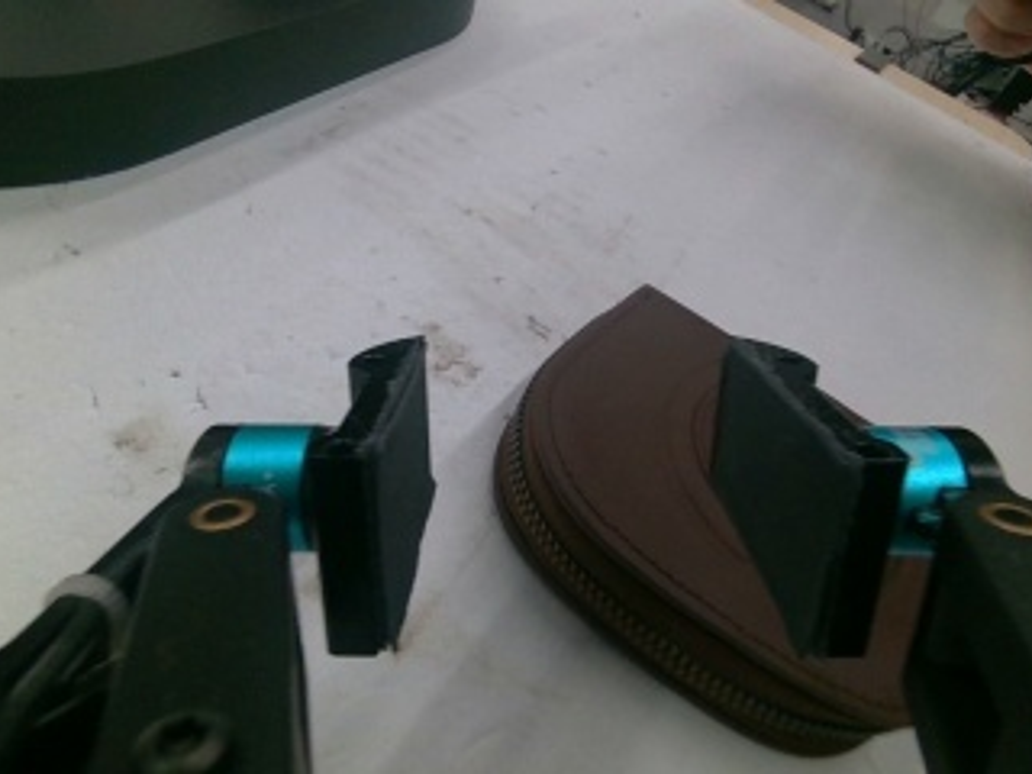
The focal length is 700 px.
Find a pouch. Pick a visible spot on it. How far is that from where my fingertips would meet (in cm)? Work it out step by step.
Where the fingertips would meet: pixel (572, 433), depth ≈ 11.4 cm
Pouch: pixel (636, 485), depth ≈ 14.1 cm
Forward = object depth − fingertip depth = 14.1 − 11.4 = 2.7 cm
Right of the fingertips ≈ 1.5 cm
Down from the fingertips ≈ 1.2 cm
Distance = √(forward² + right² + down²) = √(2.7² + 1.5² + 1.2²) = 3.3 cm
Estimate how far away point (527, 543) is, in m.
0.150
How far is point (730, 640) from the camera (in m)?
0.128
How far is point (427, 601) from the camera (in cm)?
14.2
